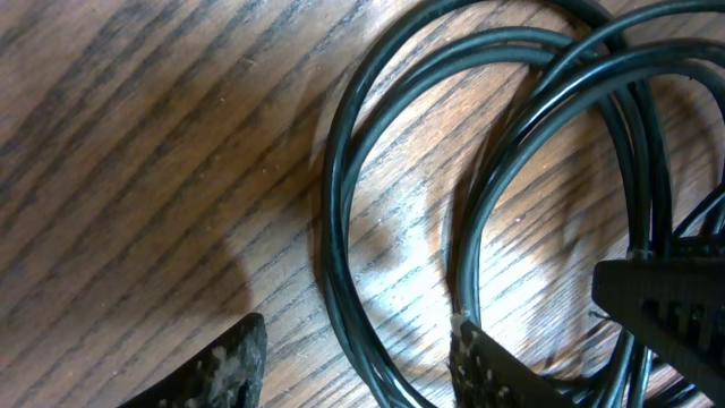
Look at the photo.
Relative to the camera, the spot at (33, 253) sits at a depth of 8.2 centimetres.
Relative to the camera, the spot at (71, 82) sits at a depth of 7.3 centimetres.
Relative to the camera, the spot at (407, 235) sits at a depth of 10.8 centimetres.
